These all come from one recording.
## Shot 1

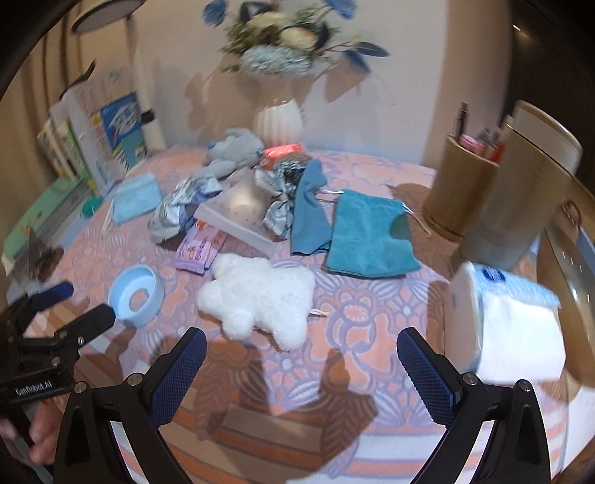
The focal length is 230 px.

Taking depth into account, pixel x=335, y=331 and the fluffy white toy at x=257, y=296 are 6.7 cm apart.
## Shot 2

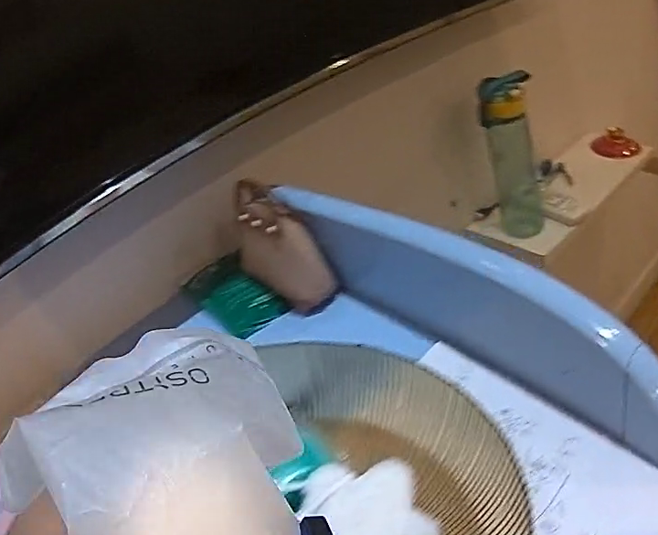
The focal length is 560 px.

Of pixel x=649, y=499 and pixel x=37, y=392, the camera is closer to pixel x=649, y=499.
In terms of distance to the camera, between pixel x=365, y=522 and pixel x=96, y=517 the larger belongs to pixel x=365, y=522.
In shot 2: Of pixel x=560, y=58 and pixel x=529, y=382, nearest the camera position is pixel x=529, y=382.
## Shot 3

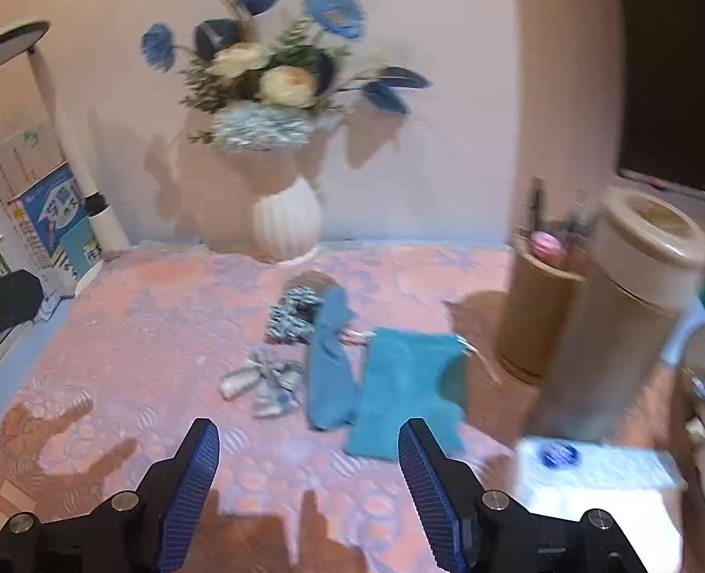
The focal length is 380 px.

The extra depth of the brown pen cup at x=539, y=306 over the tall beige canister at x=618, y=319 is 10.5 cm.
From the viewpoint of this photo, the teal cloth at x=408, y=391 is 30.3 cm away.
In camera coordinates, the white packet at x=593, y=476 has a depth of 17.4 cm.
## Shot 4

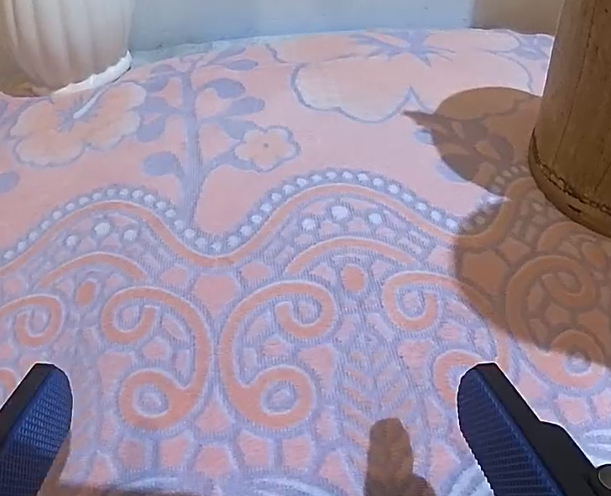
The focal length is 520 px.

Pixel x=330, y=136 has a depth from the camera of 24.5 cm.
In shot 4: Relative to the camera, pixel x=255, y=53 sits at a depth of 30.6 cm.
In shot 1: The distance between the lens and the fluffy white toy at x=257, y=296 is 15.5 cm.
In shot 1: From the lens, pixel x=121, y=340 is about 15.3 cm away.
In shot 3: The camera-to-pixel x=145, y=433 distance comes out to 29.3 cm.
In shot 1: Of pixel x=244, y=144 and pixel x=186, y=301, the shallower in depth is pixel x=186, y=301.
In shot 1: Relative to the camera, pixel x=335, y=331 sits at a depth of 17.3 cm.
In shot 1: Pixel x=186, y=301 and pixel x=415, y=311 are 20.4 cm apart.
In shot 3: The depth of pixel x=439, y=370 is 31.8 cm.
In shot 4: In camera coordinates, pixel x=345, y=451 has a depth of 14.0 cm.
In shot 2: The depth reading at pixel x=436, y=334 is 42.2 cm.
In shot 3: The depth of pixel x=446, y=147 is 43.2 cm.
